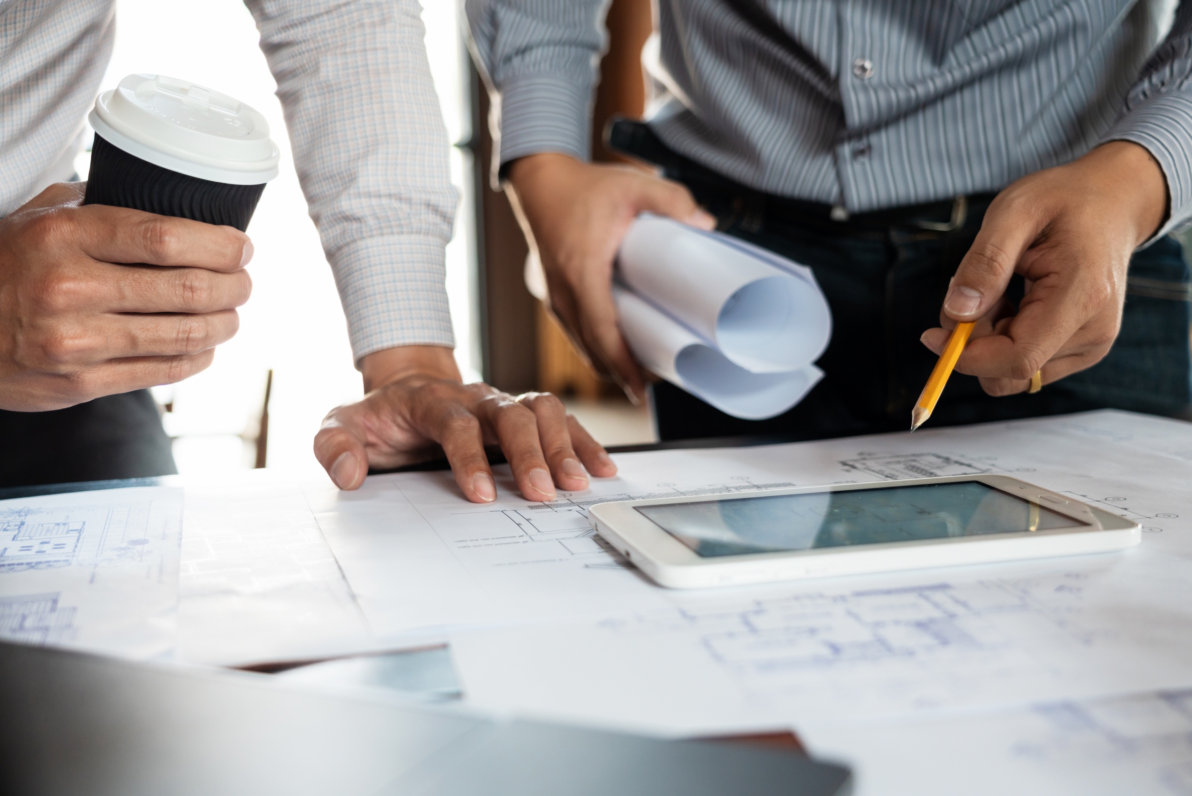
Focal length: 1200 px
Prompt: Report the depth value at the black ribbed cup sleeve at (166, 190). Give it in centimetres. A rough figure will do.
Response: approximately 53 centimetres

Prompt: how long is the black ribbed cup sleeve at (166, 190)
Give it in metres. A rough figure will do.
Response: approximately 0.08 metres

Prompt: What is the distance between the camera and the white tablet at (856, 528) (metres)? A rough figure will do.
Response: approximately 0.51 metres

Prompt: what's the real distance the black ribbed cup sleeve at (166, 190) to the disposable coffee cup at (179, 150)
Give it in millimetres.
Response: approximately 44 millimetres

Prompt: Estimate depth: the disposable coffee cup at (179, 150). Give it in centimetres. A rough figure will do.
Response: approximately 50 centimetres

